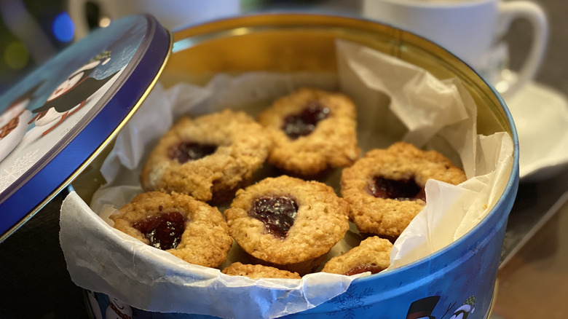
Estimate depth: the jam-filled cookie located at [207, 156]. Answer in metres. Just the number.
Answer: 0.387
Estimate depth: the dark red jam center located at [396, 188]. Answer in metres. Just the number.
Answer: 0.366
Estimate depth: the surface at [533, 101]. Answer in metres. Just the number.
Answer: 0.478
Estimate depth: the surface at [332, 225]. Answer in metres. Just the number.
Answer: 0.337
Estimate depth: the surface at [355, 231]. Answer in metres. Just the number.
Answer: 0.357
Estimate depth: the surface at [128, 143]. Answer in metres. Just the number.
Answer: 0.394
